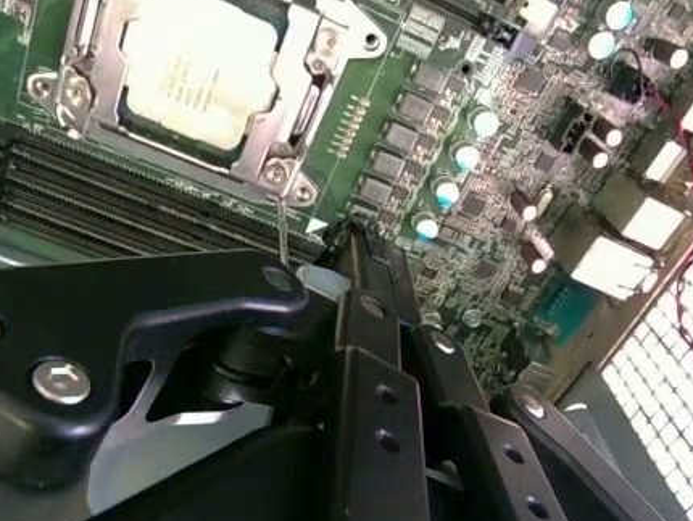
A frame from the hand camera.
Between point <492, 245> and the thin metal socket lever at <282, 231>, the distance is 0.079 m.
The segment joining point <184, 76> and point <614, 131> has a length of 0.141 m.
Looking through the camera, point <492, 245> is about 0.245 m away.
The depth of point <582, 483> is 0.104 m.
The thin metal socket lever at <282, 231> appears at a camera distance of 0.237 m.
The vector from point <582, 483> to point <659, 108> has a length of 0.163 m.
